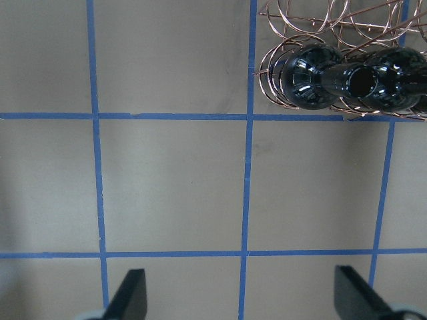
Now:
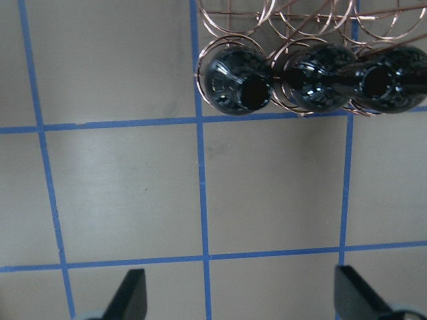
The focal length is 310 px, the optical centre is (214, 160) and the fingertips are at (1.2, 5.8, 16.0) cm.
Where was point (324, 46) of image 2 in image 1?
[392, 50]
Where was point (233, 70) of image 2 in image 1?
[318, 65]
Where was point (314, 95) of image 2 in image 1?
[384, 93]
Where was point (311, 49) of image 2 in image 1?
[380, 52]
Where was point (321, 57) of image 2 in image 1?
[393, 59]
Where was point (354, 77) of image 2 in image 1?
out of view
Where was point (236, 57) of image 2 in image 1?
[316, 54]
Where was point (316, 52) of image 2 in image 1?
[386, 55]
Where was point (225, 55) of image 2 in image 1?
[303, 53]
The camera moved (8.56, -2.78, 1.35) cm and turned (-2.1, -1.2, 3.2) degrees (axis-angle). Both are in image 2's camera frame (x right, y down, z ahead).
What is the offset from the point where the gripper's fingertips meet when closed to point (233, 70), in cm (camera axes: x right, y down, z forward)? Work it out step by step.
Match in image 1: (318, 65)
Lens distortion: small
Corrected for the turn = (318, 65) rotated by (2.1, 1.2, -3.2) degrees = (321, 46)
Disparity in x = 321 - 233 = 88 px
Pixels from centre = 321 - 214 = 107 px
Depth = (focal length × move right - pixels from centre × move ahead) / disparity = (310 × 8.56 - 107 × 1.35) / 88 = (2653.6 - 144.45) / 88 = 2509.15 / 88 = 28.5 cm
Right of the camera = (x - centre x) × depth / focal length = (233 - 214) × 28.5 / 310 = 1.7 cm
Down from the camera = (y - centre y) × depth / focal length = (70 - 160) × 28.5 / 310 = -8.3 cm
From the fingertips = (right, down, depth) - fingertips = (1.7, -8.3, 28.5) - (1.2, 5.8, 16.0) = (0.5, -14.1, 12.5) cm
Between the fingers? no
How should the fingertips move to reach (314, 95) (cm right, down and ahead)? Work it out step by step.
Match in image 1: (384, 93)
Lens distortion: small
Corrected for the turn = (384, 93) rotated by (2.1, 1.2, -3.2) degrees = (390, 70)
Disparity in x = 390 - 314 = 76 px
Pixels from centre = 390 - 214 = 176 px
Depth = (focal length × move right - pixels from centre × move ahead) / disparity = (310 × 8.56 - 176 × 1.35) / 76 = (2653.6 - 237.6) / 76 = 2416 / 76 = 31.8 cm
Right of the camera = (x - centre x) × depth / focal length = (314 - 214) × 31.8 / 310 = 10.3 cm
Down from the camera = (y - centre y) × depth / focal length = (95 - 160) × 31.8 / 310 = -6.7 cm
From the fingertips = (right, down, depth) - fingertips = (10.3, -6.7, 31.8) - (1.2, 5.8, 16.0) = (9.1, -12.5, 15.8) cm
Between the fingers? no
